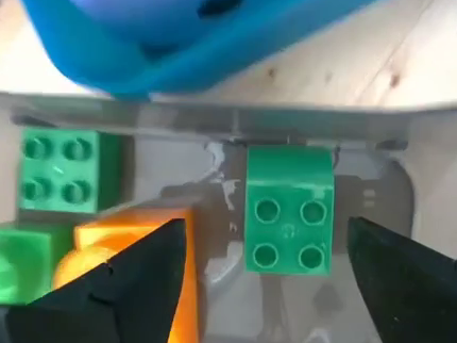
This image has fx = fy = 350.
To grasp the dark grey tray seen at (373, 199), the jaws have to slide right.
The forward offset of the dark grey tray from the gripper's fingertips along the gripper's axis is 1.2 inches.
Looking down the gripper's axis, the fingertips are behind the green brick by 0.4 inches.
